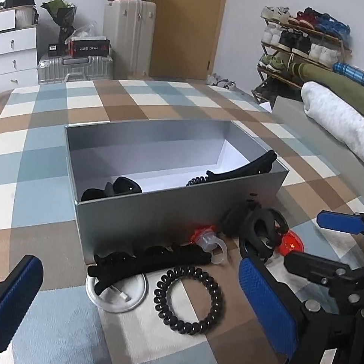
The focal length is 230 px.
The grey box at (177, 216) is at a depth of 16 cm.
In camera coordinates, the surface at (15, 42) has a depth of 100 cm.
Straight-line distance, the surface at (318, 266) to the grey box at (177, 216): 11 cm.
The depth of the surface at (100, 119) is 33 cm.
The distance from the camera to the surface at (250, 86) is 196 cm.
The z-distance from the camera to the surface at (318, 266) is 13 cm.
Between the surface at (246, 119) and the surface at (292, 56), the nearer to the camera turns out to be the surface at (246, 119).
